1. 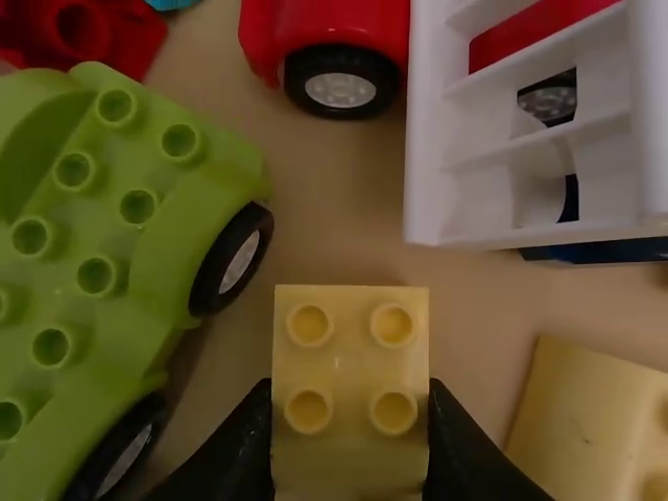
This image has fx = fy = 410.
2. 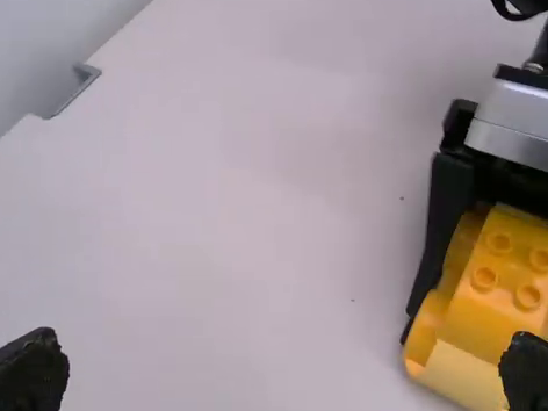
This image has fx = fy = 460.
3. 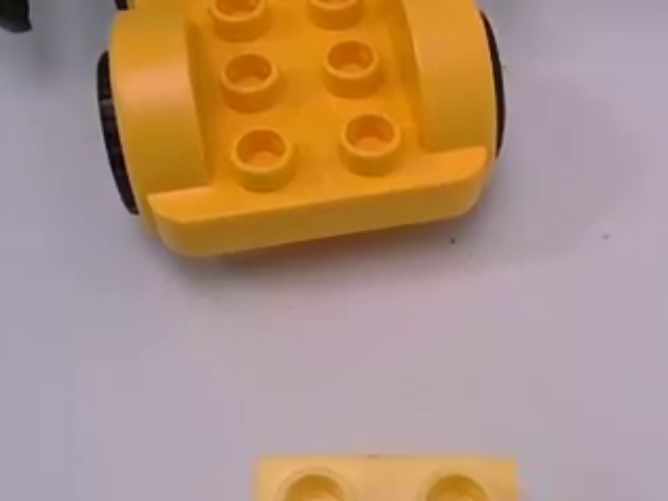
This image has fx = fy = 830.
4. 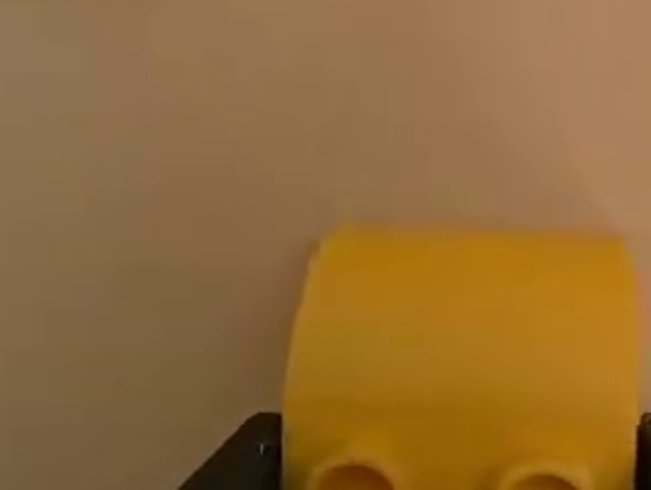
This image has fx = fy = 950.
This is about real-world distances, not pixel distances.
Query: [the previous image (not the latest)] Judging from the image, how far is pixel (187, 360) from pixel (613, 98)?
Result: About 0.094 meters, straight-line.
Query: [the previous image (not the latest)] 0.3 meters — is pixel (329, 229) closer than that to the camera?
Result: Yes
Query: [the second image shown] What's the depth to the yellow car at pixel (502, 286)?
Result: 0.186 meters from the camera.
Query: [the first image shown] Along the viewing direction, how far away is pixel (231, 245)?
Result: 0.081 meters or so.
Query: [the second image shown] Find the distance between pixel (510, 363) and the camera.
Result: Roughly 0.093 meters from the viewpoint.
